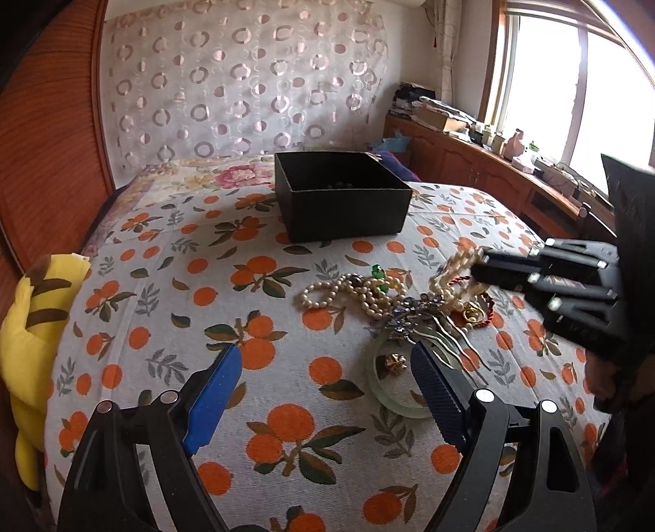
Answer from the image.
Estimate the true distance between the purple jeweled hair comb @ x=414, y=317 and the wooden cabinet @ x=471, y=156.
Approx. 159.0 centimetres
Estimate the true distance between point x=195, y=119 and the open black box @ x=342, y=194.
Approx. 198.9 centimetres
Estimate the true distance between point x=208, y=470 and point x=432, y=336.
Approx. 17.6 centimetres
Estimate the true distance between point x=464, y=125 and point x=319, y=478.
Approx. 206.3 centimetres
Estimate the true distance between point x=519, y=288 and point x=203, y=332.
Approx. 22.2 centimetres
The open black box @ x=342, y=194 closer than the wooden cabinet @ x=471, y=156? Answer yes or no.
Yes
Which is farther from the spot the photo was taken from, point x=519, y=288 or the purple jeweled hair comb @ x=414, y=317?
The purple jeweled hair comb @ x=414, y=317
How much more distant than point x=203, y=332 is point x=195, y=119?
Approx. 130.1 centimetres
